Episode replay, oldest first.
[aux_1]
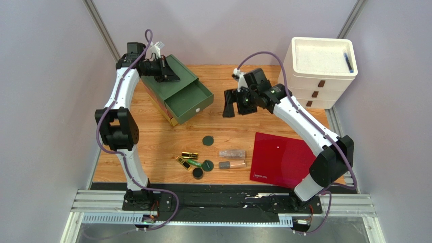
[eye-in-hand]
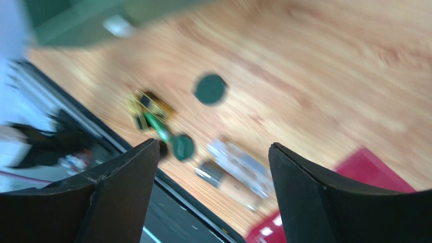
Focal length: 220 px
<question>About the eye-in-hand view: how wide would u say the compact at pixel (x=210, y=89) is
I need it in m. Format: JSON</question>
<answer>{"value_m": 0.049}</answer>
